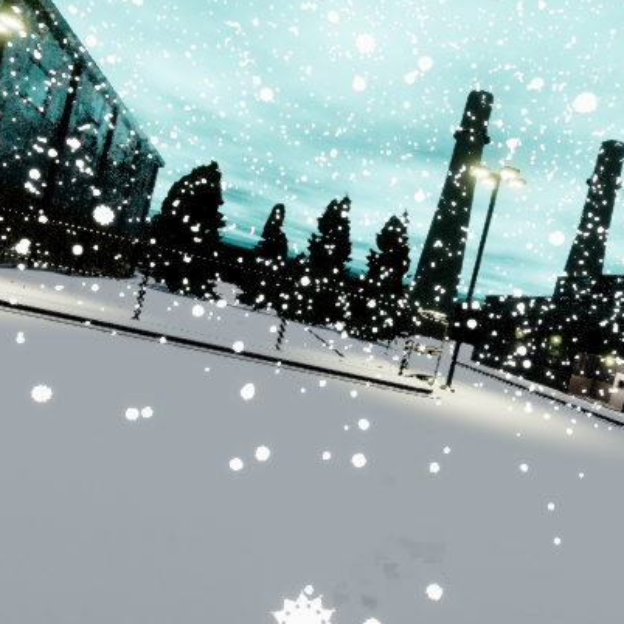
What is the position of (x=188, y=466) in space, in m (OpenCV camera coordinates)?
(-1.64, 2.13, 7.01)

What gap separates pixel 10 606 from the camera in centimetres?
374

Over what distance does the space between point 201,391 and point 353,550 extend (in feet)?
22.5

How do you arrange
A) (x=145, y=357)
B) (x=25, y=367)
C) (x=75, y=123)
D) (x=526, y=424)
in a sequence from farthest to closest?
(x=75, y=123) > (x=526, y=424) > (x=145, y=357) > (x=25, y=367)

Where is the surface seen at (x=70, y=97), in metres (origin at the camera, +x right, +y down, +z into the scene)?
(-17.08, -15.46, 38.20)

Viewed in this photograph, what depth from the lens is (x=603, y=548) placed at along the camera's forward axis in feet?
22.9

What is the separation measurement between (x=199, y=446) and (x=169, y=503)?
7.05 feet

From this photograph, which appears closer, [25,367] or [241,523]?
[241,523]

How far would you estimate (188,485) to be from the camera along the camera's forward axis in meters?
6.40

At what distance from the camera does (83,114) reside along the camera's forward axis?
42069 mm

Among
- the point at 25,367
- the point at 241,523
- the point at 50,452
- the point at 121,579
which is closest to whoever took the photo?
the point at 121,579

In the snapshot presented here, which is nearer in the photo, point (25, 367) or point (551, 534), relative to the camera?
point (551, 534)

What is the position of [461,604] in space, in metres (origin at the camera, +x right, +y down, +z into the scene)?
(1.51, 2.93, 4.78)

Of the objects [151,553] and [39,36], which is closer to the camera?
[151,553]

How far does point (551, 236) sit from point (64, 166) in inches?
1687

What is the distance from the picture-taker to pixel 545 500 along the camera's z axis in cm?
879

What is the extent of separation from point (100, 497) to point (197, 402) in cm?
498

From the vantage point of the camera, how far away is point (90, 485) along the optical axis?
588cm

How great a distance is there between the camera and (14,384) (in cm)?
920

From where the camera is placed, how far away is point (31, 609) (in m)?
3.76

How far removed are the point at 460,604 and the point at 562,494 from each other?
5937 millimetres

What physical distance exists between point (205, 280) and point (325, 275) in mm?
15212

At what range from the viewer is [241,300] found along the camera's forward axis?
2037 inches
